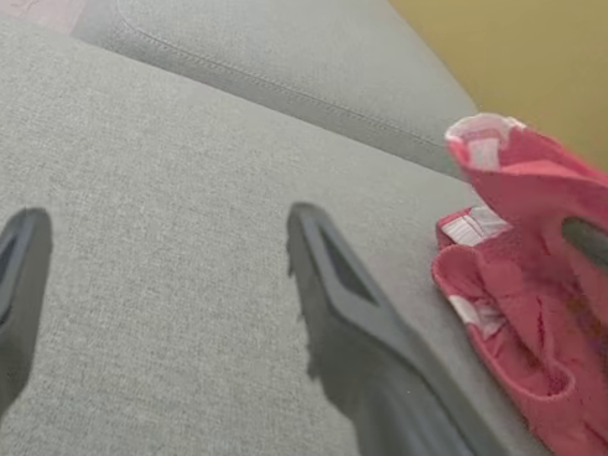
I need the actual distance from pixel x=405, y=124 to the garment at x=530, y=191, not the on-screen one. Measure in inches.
Approximately 16.9 in
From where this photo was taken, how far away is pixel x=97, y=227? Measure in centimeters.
Approximately 27.4 cm
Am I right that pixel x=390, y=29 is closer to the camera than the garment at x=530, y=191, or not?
Nope
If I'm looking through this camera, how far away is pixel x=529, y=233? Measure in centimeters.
Approximately 33.2 cm
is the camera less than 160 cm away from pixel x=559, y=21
Yep
